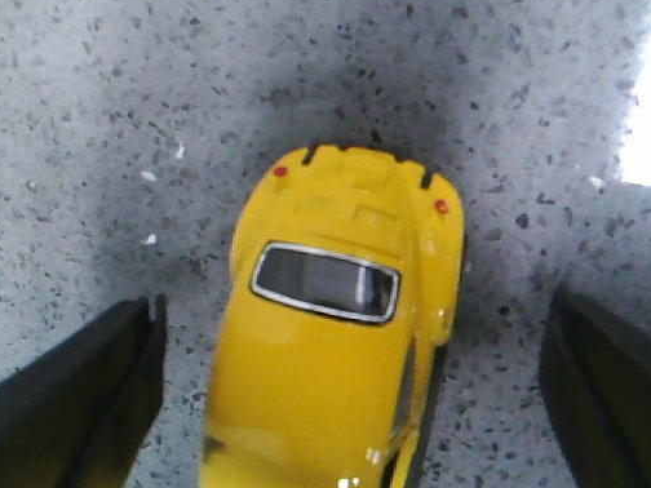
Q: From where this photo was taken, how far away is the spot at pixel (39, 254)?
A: 166 mm.
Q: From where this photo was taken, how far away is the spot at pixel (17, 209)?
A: 165 mm.
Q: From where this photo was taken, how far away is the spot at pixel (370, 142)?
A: 135 mm.
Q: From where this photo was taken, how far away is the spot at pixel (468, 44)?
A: 124 mm.
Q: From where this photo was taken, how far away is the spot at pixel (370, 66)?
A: 131 mm.
